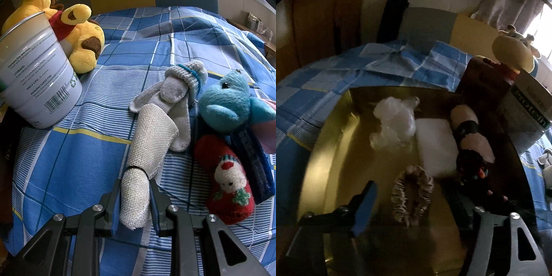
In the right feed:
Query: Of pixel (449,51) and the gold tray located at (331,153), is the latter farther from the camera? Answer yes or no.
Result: No.
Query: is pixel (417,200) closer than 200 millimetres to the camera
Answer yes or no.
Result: Yes.
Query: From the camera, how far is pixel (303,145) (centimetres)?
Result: Approximately 17.2 centimetres.
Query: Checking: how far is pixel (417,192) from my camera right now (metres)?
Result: Approximately 0.146 metres.
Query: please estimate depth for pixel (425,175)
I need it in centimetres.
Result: Approximately 14.7 centimetres.
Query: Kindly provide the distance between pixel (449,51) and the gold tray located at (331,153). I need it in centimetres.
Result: Approximately 66.8 centimetres.
